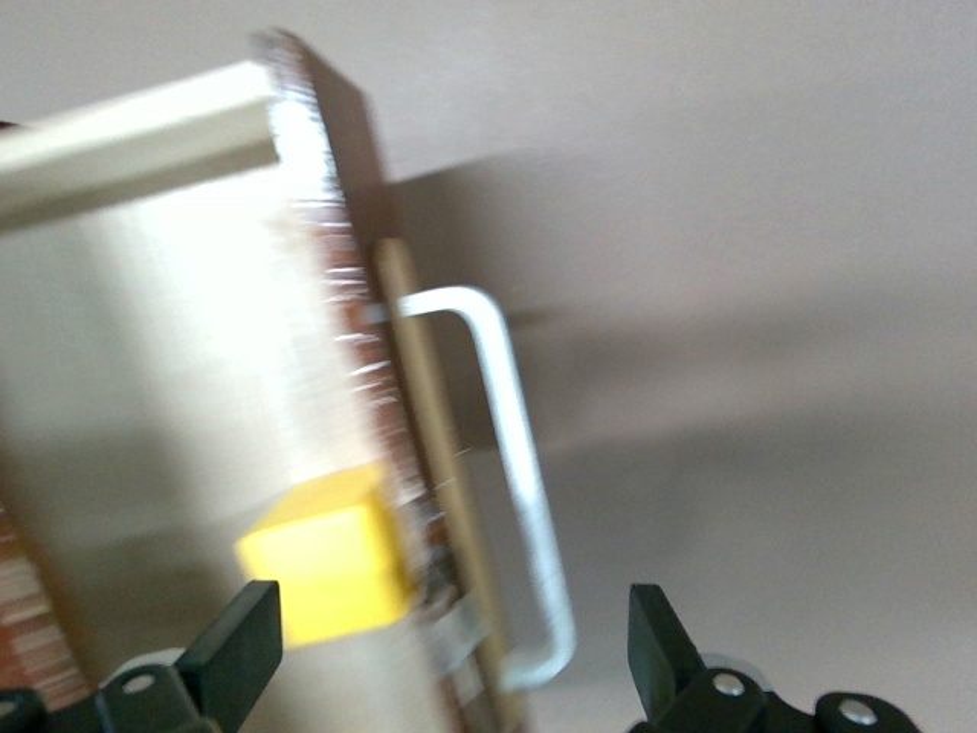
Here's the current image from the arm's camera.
What's the remaining forward stroke to the yellow block (cm)? 5.4 cm
What's the remaining forward stroke to the handle (cm)? 6.6 cm
Relative to the gripper's current aim, how far over and up or down is the handle (cm)? 2.5 cm right; 6.2 cm down
Sideways distance, fingertips to the yellow block (cm)? 5.1 cm left
